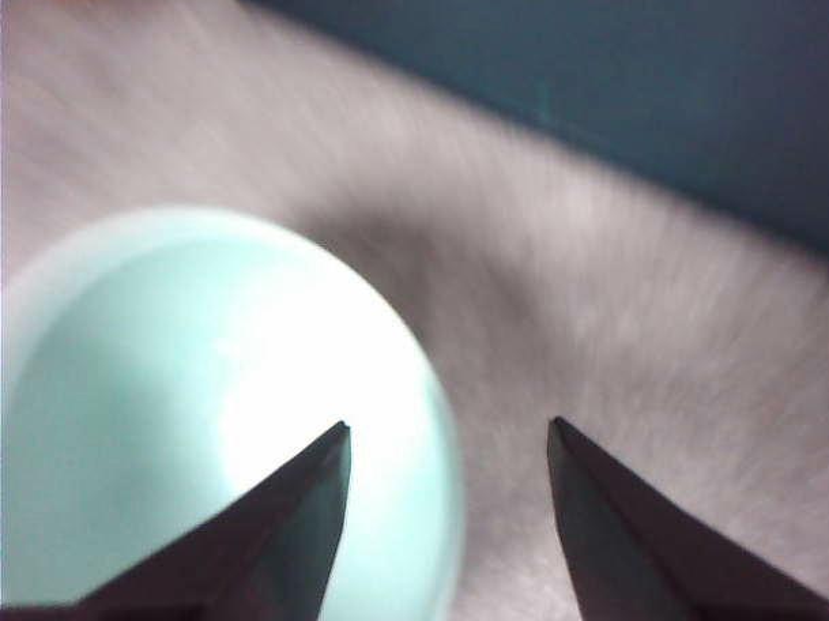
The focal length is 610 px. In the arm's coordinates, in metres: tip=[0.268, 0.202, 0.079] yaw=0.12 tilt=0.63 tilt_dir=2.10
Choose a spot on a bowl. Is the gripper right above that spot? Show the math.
Bowl: pixel (165, 403)
Where the gripper would land: (500, 434)
Error right in the image ~ -0.091 m
Error up in the image ~ 0.008 m
Image right, in the arm's axes = (cos(yaw), sin(yaw)) = (cos(0.12), sin(0.12)) = (0.993, 0.120)
Image up, in the arm's axes = (-sin(yaw), cos(yaw)) = (-0.120, 0.993)
Move = error right * image right + error up * image up = -0.091 * (0.993, 0.120) + 0.008 * (-0.120, 0.993) = (-0.091, -0.003) m
Target = tip + move = (0.268, 0.202) + (-0.091, -0.003) = (0.177, 0.199) m
Distance to move = sqrt((-0.091)**2 + (-0.003)**2) = 0.091 m
Lined up (within 0.02 m)? 0.091 >= 0.02, so no
